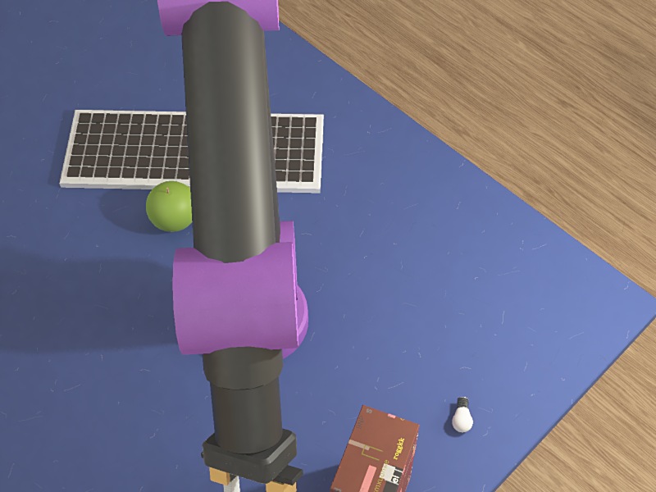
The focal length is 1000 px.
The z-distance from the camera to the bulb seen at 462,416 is 117.7 cm.
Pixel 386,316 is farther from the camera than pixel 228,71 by 44.1 cm.
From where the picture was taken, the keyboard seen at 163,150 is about 139.8 cm away.
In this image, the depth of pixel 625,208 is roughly 224.8 cm.
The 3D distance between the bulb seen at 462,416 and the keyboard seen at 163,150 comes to 55.6 cm.
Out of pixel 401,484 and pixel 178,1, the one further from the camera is pixel 401,484.
